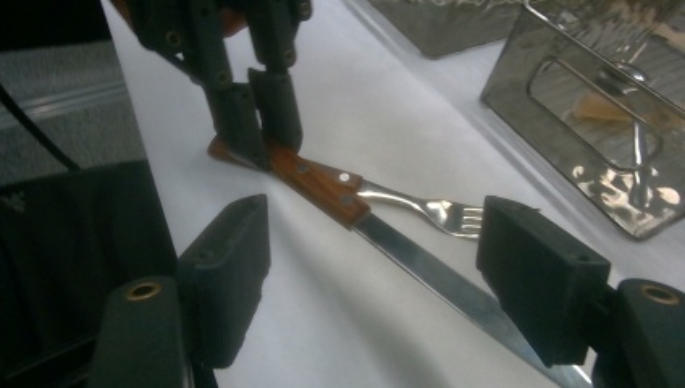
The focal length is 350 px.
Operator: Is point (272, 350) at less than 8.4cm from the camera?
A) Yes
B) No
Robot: B)
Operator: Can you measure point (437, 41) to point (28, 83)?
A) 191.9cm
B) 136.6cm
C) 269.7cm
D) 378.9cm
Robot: B)
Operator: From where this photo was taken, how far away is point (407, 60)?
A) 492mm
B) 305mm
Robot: B)
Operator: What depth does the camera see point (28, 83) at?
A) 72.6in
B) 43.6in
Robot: B)
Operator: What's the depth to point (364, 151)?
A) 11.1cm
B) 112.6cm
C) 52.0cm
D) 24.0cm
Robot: D)
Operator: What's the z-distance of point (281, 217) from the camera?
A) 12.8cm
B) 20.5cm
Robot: B)
